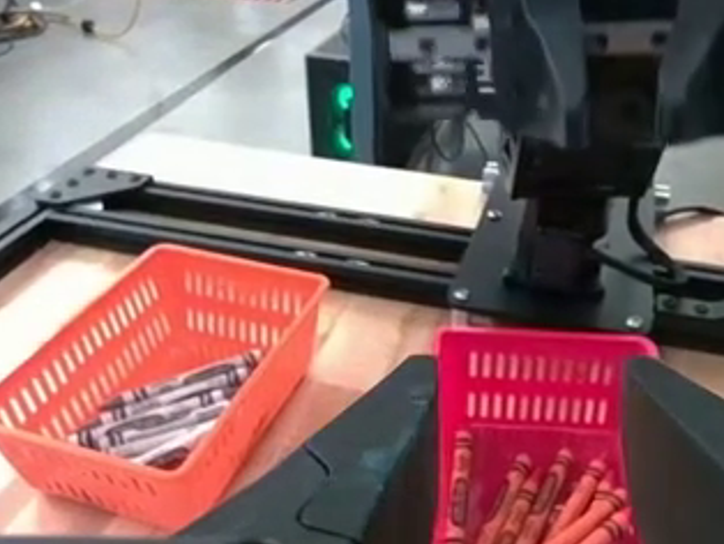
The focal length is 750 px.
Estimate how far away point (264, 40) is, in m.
3.609
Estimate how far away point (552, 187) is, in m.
0.426
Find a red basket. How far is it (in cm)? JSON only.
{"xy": [197, 305], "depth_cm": 44.6}
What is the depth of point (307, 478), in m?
0.067
